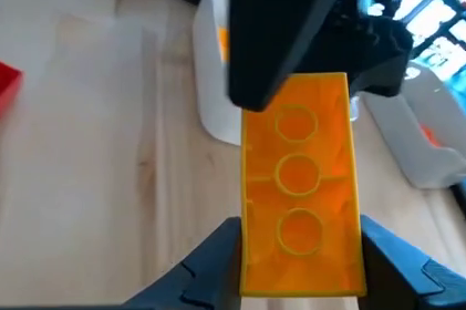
width (the orange block seen at <302, 257>): 3.0 cm.
length (the orange block seen at <302, 257>): 6.3 cm.
the orange block seen at <302, 257> distance from viewpoint: 9.1 cm.
